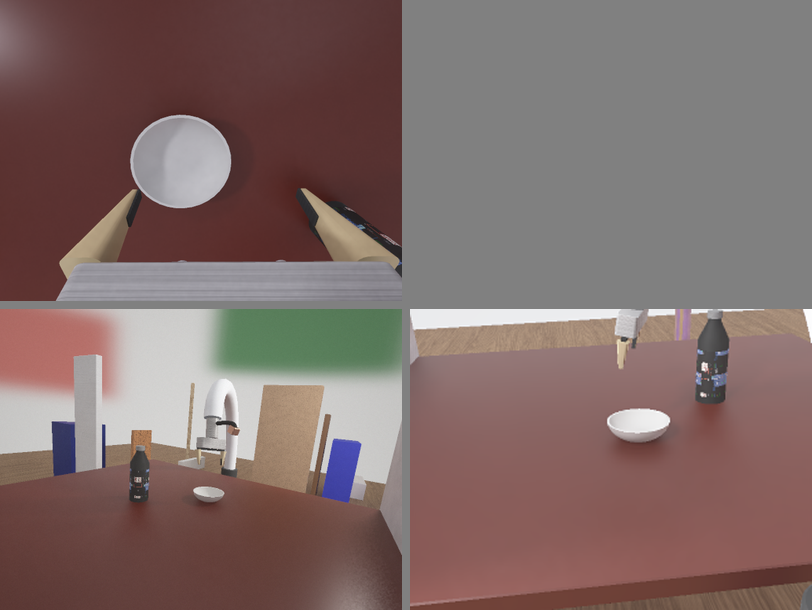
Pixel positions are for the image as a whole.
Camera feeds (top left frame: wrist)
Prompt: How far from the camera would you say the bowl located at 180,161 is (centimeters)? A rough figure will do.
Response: 26 cm.

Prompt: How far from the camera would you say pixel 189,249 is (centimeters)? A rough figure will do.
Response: 31 cm.

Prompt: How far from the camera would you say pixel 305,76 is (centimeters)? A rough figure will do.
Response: 24 cm.

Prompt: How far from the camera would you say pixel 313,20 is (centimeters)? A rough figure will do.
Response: 22 cm.

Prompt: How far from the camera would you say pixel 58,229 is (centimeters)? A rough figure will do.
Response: 28 cm.

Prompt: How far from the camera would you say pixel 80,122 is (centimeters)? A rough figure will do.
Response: 24 cm.

